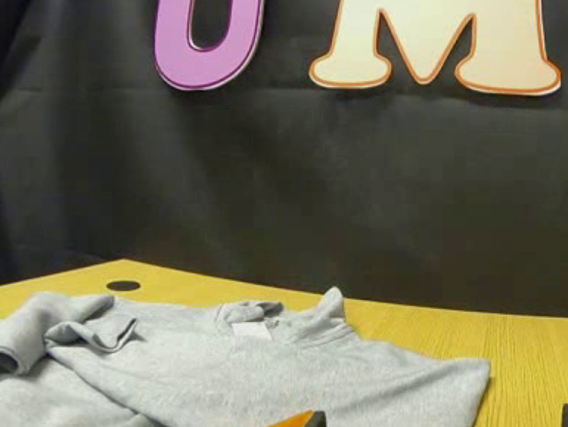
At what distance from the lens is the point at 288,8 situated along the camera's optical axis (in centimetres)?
69.7

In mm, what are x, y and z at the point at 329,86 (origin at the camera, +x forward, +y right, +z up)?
(675, 60, 210)

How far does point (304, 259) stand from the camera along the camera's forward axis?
29.07 inches

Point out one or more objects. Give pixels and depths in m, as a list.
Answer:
- sweatshirt (191,401): 0.341 m

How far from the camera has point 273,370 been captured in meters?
0.41

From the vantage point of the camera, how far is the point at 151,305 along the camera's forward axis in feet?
2.05

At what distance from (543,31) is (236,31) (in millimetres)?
483

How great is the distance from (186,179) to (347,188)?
0.29 meters

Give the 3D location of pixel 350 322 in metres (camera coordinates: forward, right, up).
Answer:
(0.599, 0.081, -0.161)

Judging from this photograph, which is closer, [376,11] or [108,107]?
[376,11]

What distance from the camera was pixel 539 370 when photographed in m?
0.40

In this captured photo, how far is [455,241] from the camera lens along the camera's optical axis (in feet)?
2.06

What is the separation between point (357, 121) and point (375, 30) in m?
0.16

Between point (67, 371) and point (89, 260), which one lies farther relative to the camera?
point (89, 260)

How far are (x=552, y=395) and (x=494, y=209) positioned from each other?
32.7cm

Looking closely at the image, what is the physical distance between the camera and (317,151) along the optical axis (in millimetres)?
696

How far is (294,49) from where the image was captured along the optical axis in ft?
2.29

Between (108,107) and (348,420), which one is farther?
(108,107)
